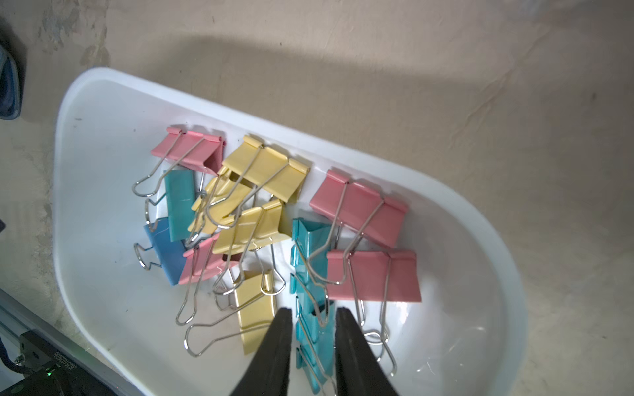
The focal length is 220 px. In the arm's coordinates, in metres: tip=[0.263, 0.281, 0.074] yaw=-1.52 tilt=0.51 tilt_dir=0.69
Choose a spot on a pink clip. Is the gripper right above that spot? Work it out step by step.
Pink clip: at (203, 160)
Going straight down, the gripper lands at: (336, 281)
Gap right in the image ≈ -0.096 m
Gap up in the image ≈ 0.070 m
Image right, in the arm's axes = (cos(yaw), sin(yaw)) = (cos(-1.52), sin(-1.52)) = (0.051, -0.999)
Image up, in the arm's axes = (-sin(yaw), cos(yaw)) = (0.999, 0.051)
Move = gap right · image right + gap up · image up = -0.096 · (0.051, -0.999) + 0.070 · (0.999, 0.051) = (0.065, 0.099) m
Goal = tip + move = (0.263, 0.281) + (0.065, 0.099) = (0.328, 0.380) m
Length of the move = √(0.065² + 0.099²) = 0.118 m
Lined up (within 0.02 m)? 0.118 ≥ 0.02, so no
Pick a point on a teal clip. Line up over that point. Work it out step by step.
Teal clip: at (179, 179)
Going straight down, the gripper lands at: (336, 281)
Gap right in the image ≈ -0.124 m
Gap up in the image ≈ 0.057 m
Image right, in the arm's axes = (cos(yaw), sin(yaw)) = (cos(-1.52), sin(-1.52)) = (0.051, -0.999)
Image up, in the arm's axes = (-sin(yaw), cos(yaw)) = (0.999, 0.051)
Move = gap right · image right + gap up · image up = -0.124 · (0.051, -0.999) + 0.057 · (0.999, 0.051) = (0.051, 0.127) m
Goal = tip + move = (0.263, 0.281) + (0.051, 0.127) = (0.314, 0.408) m
Length of the move = √(0.051² + 0.127²) = 0.137 m
Already lined up (within 0.02 m)? 0.137 ≥ 0.02, so no
